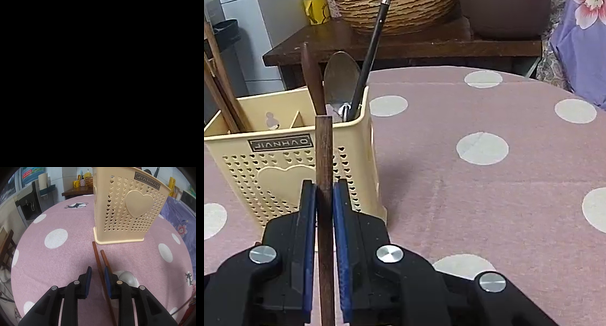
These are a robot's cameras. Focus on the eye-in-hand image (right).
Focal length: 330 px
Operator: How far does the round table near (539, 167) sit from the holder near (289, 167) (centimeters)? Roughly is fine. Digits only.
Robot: 29
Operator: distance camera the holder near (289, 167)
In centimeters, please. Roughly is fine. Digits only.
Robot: 26
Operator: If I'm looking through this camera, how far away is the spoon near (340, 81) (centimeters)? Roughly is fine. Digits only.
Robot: 27
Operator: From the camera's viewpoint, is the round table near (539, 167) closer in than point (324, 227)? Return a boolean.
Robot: false
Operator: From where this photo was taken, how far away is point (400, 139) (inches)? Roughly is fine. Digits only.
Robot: 19
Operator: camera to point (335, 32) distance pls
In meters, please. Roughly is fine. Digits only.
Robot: 0.95
